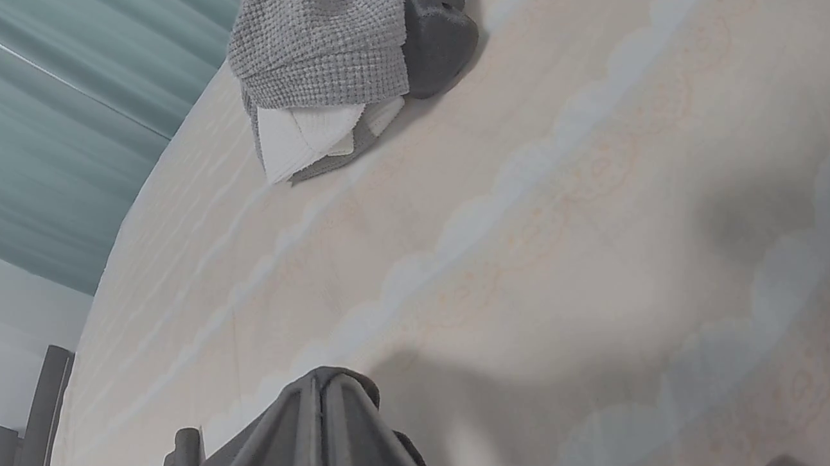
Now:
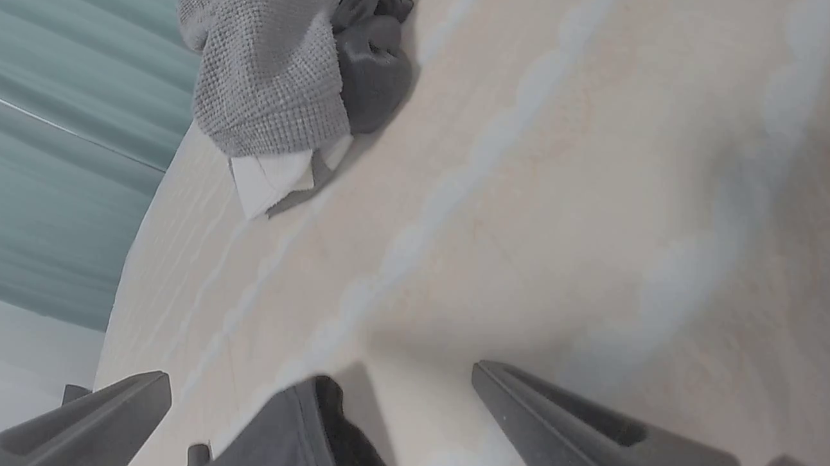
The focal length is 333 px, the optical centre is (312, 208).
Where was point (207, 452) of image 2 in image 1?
[198, 439]
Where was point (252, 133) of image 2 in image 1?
[297, 77]
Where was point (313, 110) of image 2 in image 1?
[373, 58]
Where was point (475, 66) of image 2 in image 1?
[555, 36]
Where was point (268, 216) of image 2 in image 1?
[291, 183]
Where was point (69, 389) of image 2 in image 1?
[52, 350]
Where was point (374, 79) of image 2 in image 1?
[442, 37]
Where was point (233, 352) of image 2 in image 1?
[238, 329]
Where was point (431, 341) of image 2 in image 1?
[505, 335]
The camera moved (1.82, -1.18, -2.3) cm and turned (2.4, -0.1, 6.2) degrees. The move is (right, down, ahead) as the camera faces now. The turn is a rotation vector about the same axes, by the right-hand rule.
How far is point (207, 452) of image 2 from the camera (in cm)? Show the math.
In image 1: (198, 439)
Lens distortion: too large to triangulate
Depth ≈ 19.2 cm
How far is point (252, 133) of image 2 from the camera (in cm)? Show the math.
In image 1: (297, 77)
Lens distortion: small
Corrected for the turn = (297, 77) rotated by (-2.4, 0.1, -6.2) degrees = (285, 95)
Shift in y = 95 - 133 = -38 px
Pixels from centre = 95 - 208 = -113 px
Depth = (focal length * move down - pixels from centre * move ahead) / shift = (333 * (-1.18) - (-113) * (-2.3)) / (-38) = (-392.94 - 259.9) / (-38) = -652.84 / (-38) = 17.2 cm
